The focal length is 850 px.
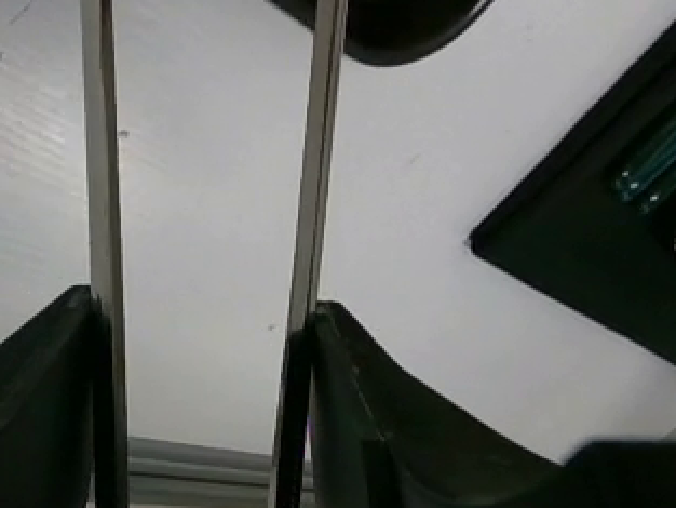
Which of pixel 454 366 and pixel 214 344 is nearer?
pixel 214 344

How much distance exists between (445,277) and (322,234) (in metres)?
0.108

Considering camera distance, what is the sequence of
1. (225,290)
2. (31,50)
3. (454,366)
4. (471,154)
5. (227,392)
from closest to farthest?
(31,50) < (225,290) < (471,154) < (227,392) < (454,366)

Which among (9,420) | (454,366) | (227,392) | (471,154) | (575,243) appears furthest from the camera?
(454,366)

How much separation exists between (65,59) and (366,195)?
0.521 ft

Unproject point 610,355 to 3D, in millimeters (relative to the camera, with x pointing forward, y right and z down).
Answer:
(650, 197, 74)

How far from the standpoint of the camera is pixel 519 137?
40.4 cm

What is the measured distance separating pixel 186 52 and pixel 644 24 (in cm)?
22.8

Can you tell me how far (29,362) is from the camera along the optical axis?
105 millimetres

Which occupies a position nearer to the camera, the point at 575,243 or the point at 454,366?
the point at 575,243

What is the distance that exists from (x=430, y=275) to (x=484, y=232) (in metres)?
0.035

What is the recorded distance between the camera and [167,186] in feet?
1.009

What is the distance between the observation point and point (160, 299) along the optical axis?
0.348 meters

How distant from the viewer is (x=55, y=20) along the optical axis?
0.240m

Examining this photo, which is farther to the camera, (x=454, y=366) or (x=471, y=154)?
(x=454, y=366)

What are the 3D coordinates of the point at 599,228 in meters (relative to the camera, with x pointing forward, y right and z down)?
(0.479, 0.140, -0.015)

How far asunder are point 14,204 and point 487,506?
262 mm

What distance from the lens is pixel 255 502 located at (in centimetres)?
51.0

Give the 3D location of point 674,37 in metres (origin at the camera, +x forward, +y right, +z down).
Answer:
(0.405, 0.154, -0.100)

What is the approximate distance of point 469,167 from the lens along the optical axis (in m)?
0.399

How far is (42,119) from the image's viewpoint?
0.852ft

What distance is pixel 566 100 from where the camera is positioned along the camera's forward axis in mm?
403

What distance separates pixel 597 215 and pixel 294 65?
22.8 centimetres
